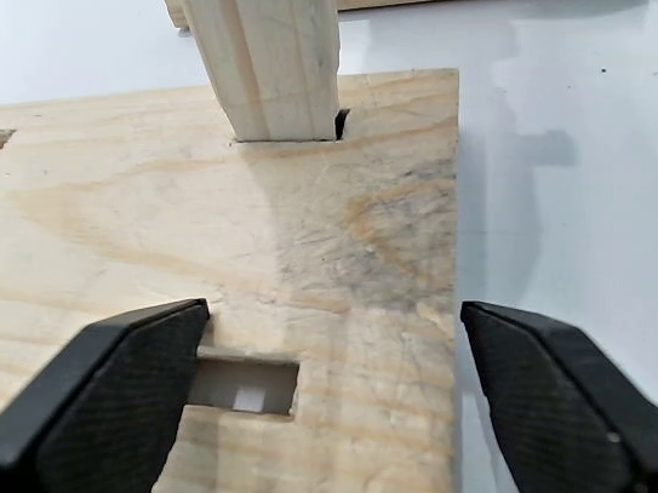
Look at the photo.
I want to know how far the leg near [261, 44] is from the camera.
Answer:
Around 0.111 m.
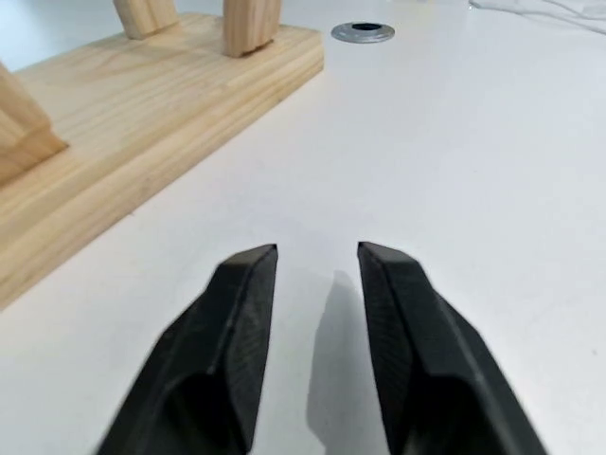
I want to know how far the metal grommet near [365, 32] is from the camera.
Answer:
Around 0.271 m.
